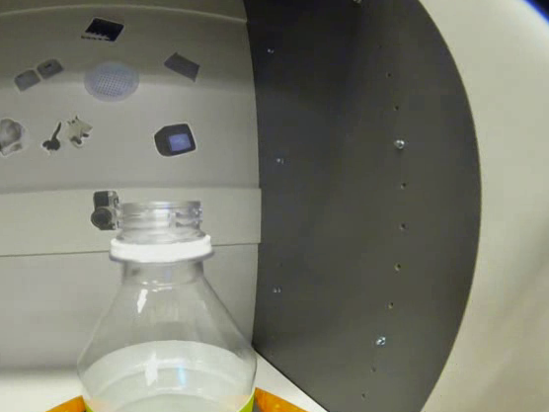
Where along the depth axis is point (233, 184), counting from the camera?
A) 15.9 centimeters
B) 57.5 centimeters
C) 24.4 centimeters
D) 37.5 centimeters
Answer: D
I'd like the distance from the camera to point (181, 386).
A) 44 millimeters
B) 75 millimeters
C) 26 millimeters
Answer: B
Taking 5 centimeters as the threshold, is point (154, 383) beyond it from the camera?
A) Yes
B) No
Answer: A
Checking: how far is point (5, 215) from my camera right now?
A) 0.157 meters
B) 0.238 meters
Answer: B
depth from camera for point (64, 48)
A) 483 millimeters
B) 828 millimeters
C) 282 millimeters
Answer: C
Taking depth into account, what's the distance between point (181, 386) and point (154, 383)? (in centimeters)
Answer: 0.8 centimeters
